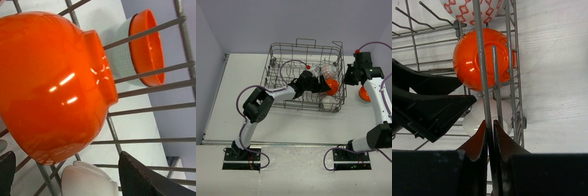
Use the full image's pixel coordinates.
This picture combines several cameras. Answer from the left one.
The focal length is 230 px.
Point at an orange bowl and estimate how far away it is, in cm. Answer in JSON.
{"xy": [44, 82], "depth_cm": 12.3}
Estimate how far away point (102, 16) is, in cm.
37.9
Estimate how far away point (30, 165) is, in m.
0.247
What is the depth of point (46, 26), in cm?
12.9
